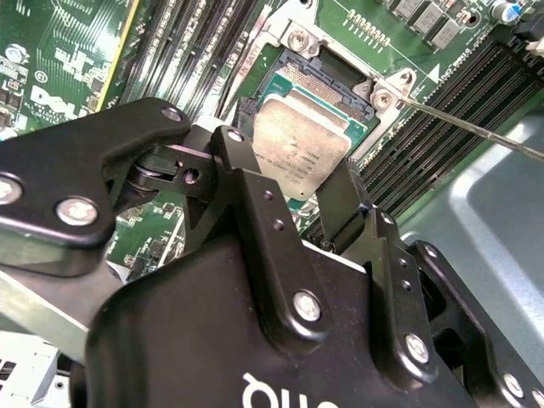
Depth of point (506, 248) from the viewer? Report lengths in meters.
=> 0.151 m
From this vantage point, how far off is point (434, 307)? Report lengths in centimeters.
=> 11.3 cm
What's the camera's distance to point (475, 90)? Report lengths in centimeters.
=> 15.3 cm
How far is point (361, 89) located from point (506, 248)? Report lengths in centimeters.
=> 9.8 cm
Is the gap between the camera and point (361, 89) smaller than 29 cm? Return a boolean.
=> True
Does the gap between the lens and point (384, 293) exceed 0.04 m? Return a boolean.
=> True
